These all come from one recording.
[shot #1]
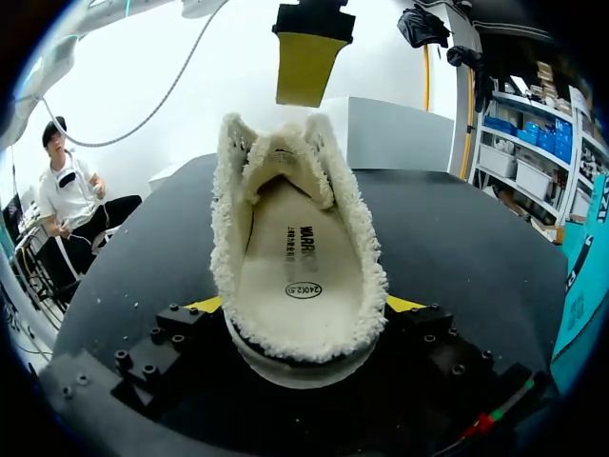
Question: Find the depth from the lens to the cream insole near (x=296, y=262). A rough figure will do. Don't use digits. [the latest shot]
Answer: Eleven centimetres.

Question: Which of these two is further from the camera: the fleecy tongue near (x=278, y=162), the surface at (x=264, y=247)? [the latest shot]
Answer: The fleecy tongue near (x=278, y=162).

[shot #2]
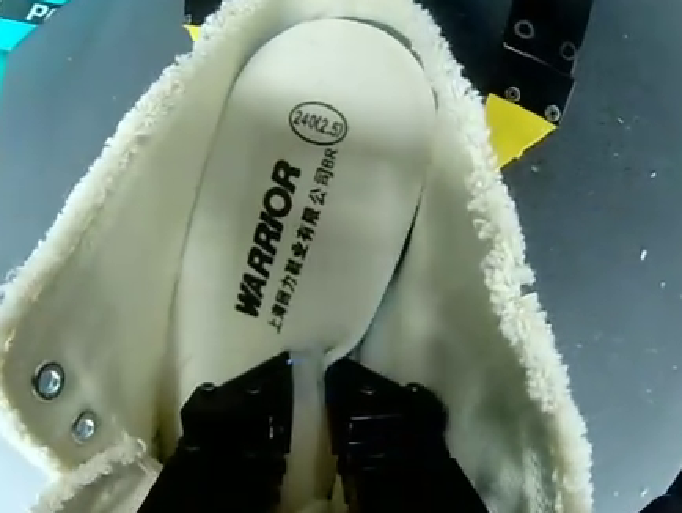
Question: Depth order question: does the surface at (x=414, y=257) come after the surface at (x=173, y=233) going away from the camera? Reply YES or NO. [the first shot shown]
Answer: NO.

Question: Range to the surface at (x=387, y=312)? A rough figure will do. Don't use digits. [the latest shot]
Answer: Ten centimetres.

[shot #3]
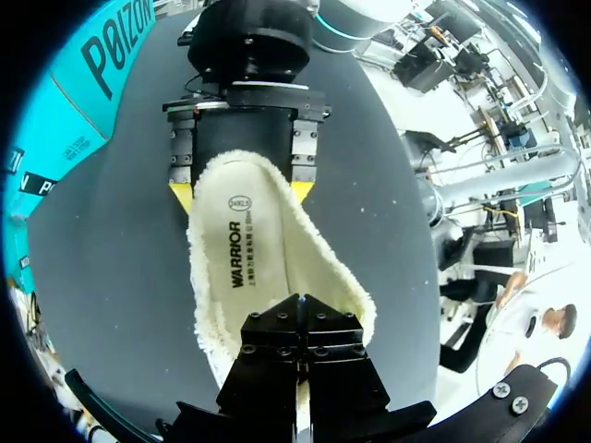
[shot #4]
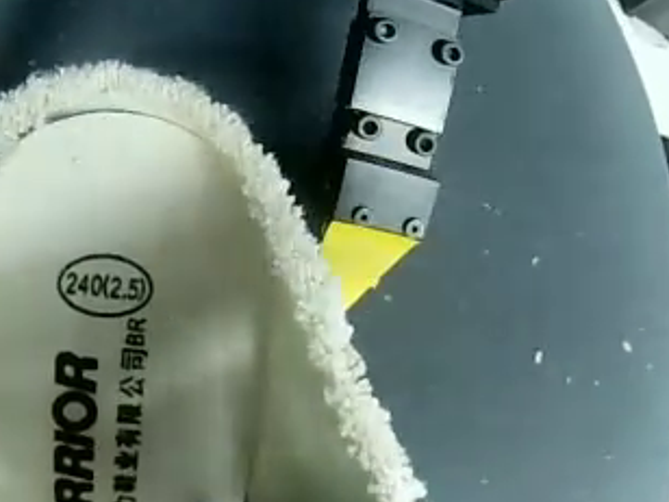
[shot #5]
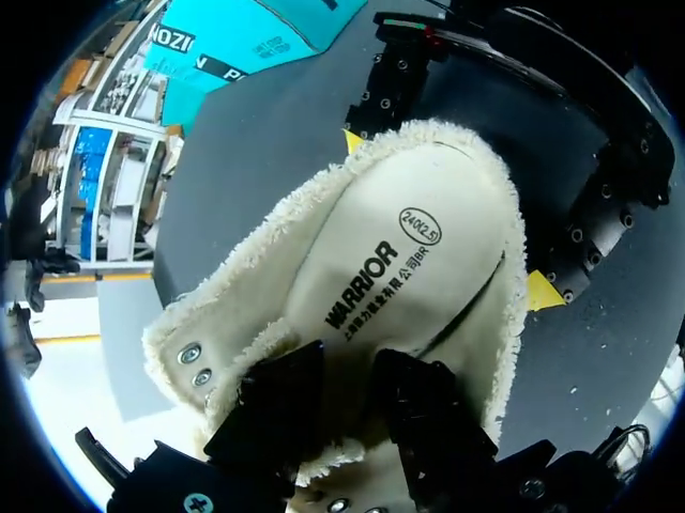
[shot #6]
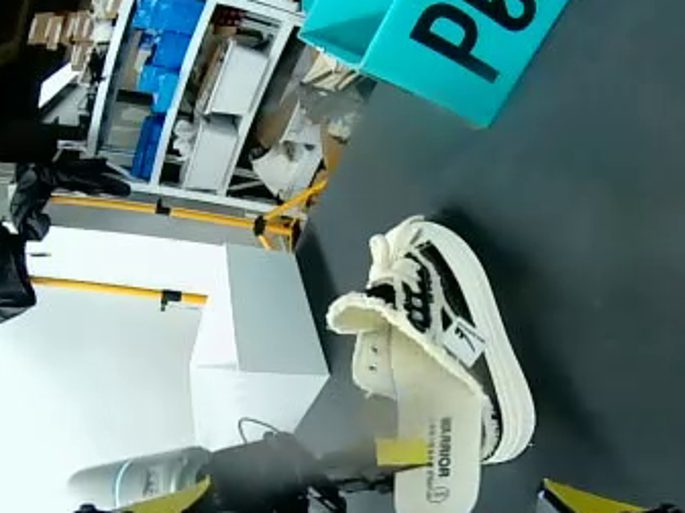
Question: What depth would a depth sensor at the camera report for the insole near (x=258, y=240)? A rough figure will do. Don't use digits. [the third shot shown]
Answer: Fifteen centimetres.

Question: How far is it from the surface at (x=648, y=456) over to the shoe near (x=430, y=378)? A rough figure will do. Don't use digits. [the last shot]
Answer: Eighteen centimetres.

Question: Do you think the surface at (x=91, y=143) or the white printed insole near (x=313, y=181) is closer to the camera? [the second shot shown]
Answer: The white printed insole near (x=313, y=181).

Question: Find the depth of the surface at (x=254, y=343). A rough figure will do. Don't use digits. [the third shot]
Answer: Seven centimetres.

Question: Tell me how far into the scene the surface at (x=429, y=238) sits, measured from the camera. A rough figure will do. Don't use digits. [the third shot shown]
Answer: Twenty-four centimetres.

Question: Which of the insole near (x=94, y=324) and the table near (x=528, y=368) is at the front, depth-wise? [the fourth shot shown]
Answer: The insole.

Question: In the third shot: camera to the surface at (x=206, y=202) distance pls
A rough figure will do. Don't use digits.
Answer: Thirteen centimetres.

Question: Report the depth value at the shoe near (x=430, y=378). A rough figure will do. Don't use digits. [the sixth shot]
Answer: Thirty-three centimetres.

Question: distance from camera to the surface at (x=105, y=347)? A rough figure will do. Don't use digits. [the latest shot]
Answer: One hundred seventy-eight centimetres.

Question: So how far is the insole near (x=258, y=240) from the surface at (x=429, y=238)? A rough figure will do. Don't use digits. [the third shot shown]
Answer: Twenty-four centimetres.

